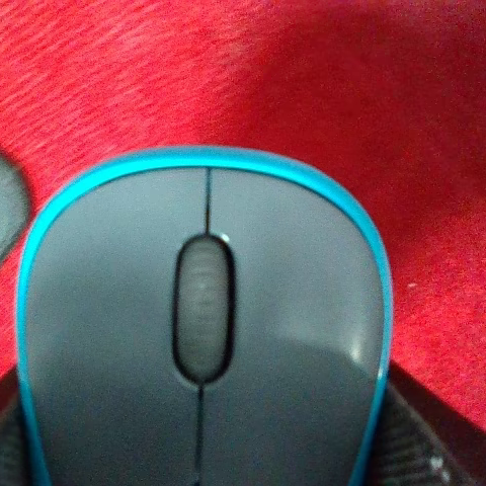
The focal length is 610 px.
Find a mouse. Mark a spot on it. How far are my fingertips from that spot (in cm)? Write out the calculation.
Where the fingertips would meet: pixel (190, 395), depth ≈ 12.4 cm
Mouse: pixel (203, 313), depth ≈ 8.9 cm
Ahead = object depth - fingertip depth = 8.9 - 12.4 = -3.5 cm
Right of the fingertips ≈ 0.1 cm
Down from the fingertips ≈ -2.0 cm
Distance = sqrt(ahead^2 + right^2 + down^2) = sqrt((-3.5)^2 + 0.1^2 + (-2.0)^2) = 4.0 cm
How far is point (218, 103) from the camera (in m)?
0.16
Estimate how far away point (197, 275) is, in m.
0.09
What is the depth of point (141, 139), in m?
0.17
